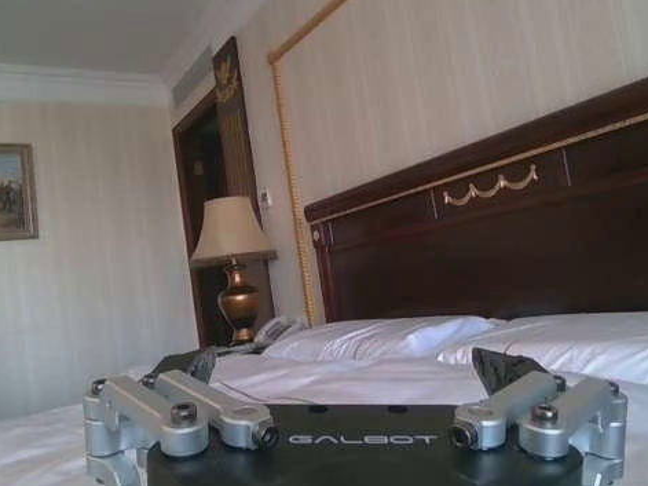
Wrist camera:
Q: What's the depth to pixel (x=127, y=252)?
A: Pixel (x=127, y=252) sits about 3.701 m away.
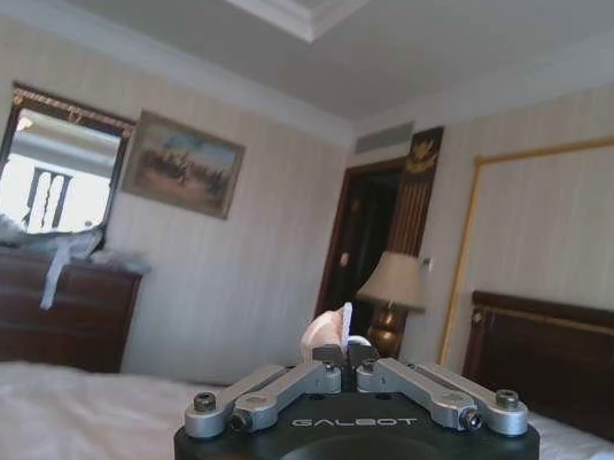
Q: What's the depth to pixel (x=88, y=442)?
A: Pixel (x=88, y=442) sits about 0.972 m away.
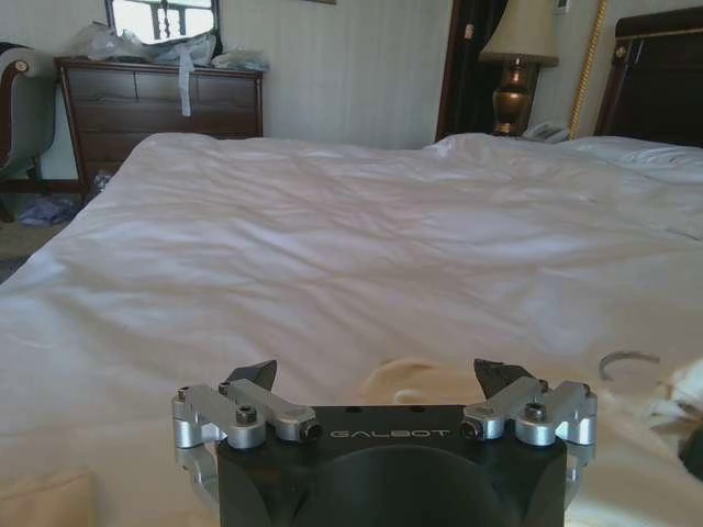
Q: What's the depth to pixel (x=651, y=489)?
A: Pixel (x=651, y=489) sits about 0.243 m away.
